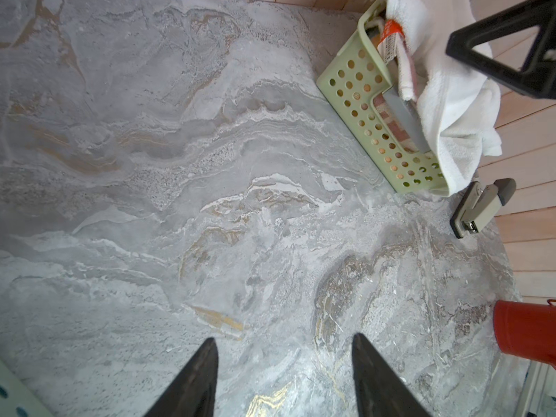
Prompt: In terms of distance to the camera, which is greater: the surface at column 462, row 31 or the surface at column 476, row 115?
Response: the surface at column 476, row 115

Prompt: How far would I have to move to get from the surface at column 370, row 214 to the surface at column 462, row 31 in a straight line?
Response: ~0.188 meters

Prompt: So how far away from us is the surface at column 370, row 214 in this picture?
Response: ~0.307 meters

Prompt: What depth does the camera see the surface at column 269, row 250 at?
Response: ~0.229 meters

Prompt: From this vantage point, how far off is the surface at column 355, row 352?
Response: ~0.084 meters

